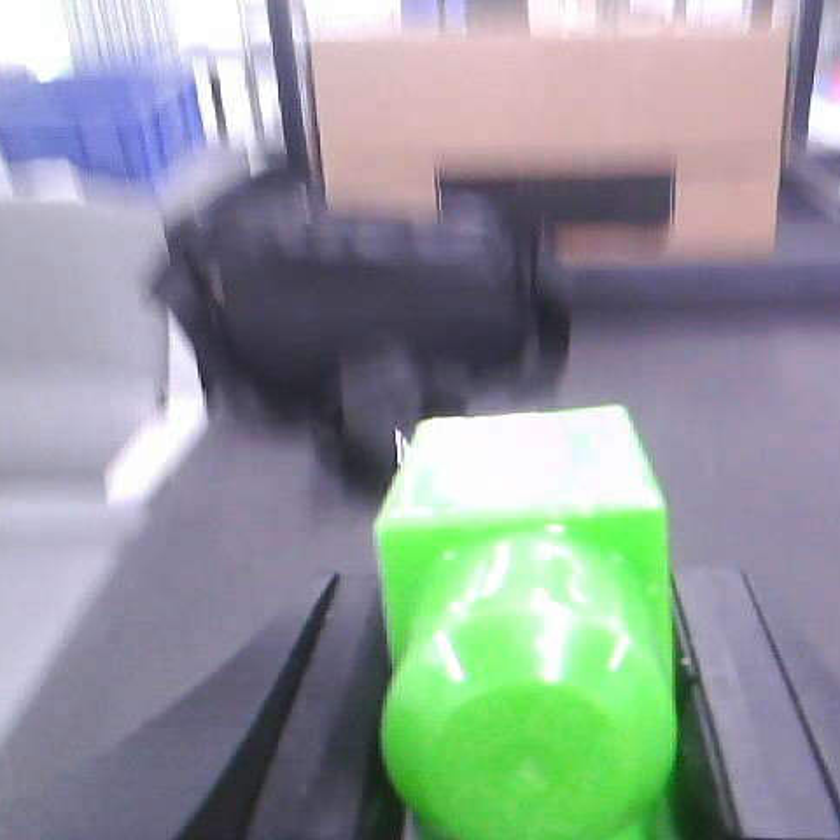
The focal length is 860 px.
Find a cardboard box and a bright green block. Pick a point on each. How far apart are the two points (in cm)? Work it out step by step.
Cardboard box: at (686, 105), depth ≈ 82.6 cm
Bright green block: at (531, 718), depth ≈ 7.8 cm
Offset across the image ≈ 32.9 cm
Depth offset = 82.6 - 7.8 = 74.8 cm
Straight-line distance = sqrt(offset across the image^2 + depth offset^2) = sqrt(32.9^2 + 74.8^2) = 81.7 cm
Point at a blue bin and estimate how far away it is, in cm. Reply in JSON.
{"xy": [118, 126], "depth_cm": 131.6}
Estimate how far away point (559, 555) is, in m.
0.090
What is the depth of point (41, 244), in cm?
108.6
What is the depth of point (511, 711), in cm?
7.8
